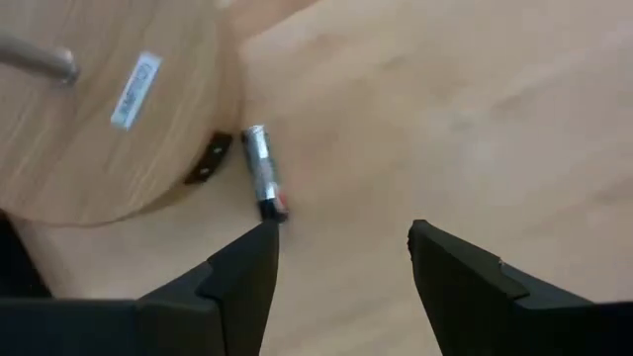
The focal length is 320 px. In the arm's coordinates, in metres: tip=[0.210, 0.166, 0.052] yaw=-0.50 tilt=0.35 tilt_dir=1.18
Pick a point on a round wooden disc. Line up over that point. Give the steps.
Round wooden disc: at (89, 169)
Spot straight below the gripper: (342, 214)
Error right in the picture ≈ -0.117 m
Error up in the picture ≈ 0.025 m
Picture right, in the arm's axes = (cos(yaw), sin(yaw)) = (cos(-0.50), sin(-0.50)) = (0.878, -0.479)
Picture up, in the arm's axes = (-sin(yaw), cos(yaw)) = (0.479, 0.878)
Move = error right * picture right + error up * picture up = -0.117 * (0.878, -0.479) + 0.025 * (0.479, 0.878) = (-0.091, 0.078) m
Goal = tip + move = (0.210, 0.166) + (-0.091, 0.078) = (0.119, 0.244) m
Length of the move = sqrt((-0.091)^2 + 0.078^2) = 0.120 m
Lined up before the move (within 0.02 m)? 0.120 >= 0.02, so no
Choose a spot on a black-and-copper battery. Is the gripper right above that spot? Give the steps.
Black-and-copper battery: at (271, 197)
Spot straight below the gripper: (342, 214)
Error right in the picture ≈ -0.037 m
Error up in the picture ≈ 0.011 m
Picture right, in the arm's axes = (cos(yaw), sin(yaw)) = (cos(-0.50), sin(-0.50)) = (0.878, -0.479)
Picture up, in the arm's axes = (-sin(yaw), cos(yaw)) = (0.479, 0.878)
Move = error right * picture right + error up * picture up = -0.037 * (0.878, -0.479) + 0.011 * (0.479, 0.878) = (-0.027, 0.027) m
Goal = tip + move = (0.210, 0.166) + (-0.027, 0.027) = (0.183, 0.193) m
Length of the move = sqrt((-0.027)^2 + 0.027^2) = 0.038 m
Lined up (within 0.02 m)? 0.038 >= 0.02, so no
